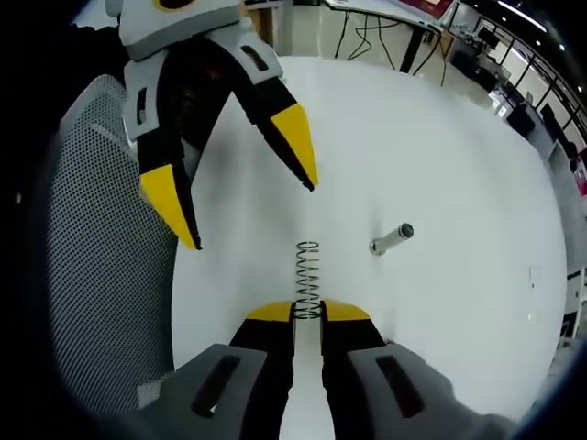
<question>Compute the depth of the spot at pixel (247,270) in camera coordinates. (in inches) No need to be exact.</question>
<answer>Around 7 in</answer>
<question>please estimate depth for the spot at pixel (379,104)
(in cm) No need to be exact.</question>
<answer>Around 26 cm</answer>
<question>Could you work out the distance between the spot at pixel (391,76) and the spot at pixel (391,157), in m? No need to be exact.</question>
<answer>Around 0.25 m</answer>
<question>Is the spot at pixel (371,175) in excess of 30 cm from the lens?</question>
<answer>No</answer>
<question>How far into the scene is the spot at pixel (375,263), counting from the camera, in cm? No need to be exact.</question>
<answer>Around 17 cm</answer>
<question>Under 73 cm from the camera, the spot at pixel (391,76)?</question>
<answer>Yes</answer>
